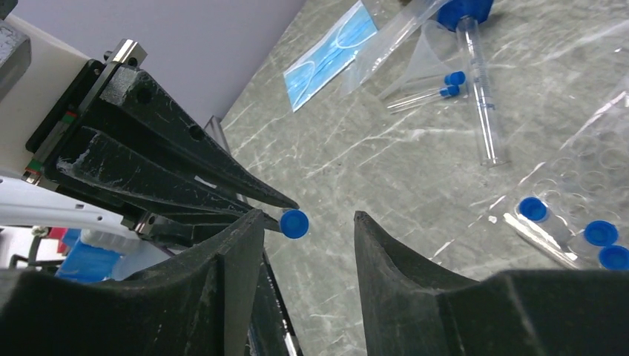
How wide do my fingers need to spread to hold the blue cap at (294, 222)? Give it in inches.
About 0.5 inches.
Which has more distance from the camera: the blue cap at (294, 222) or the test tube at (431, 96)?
The test tube.
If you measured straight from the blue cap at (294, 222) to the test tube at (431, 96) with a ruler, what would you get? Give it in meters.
About 0.269 meters.
